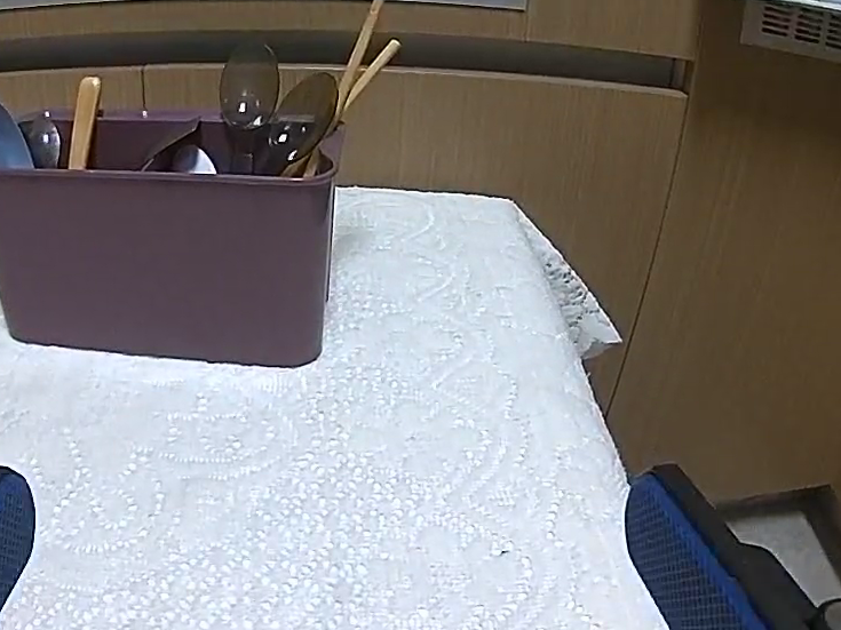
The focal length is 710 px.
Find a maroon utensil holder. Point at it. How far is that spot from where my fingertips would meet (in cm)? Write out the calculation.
Where the fingertips would meet: at (335, 456), depth ≈ 12.9 cm
Maroon utensil holder: at (113, 257), depth ≈ 32.8 cm
Forward = object depth - fingertip depth = 32.8 - 12.9 = 19.9 cm
Right of the fingertips ≈ -10.5 cm
Down from the fingertips ≈ -3.9 cm
Total distance = √(forward² + right² + down²) = √(19.9² + (-10.5)² + (-3.9)²) = 22.8 cm
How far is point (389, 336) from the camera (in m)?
0.38
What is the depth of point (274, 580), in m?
0.24
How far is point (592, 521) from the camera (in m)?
0.27
